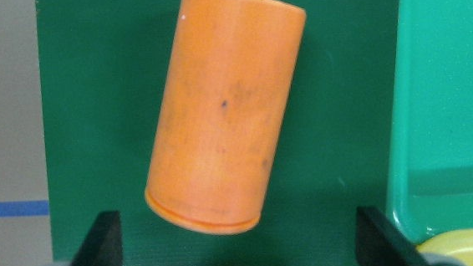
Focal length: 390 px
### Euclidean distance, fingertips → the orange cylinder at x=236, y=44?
About 0.077 m.

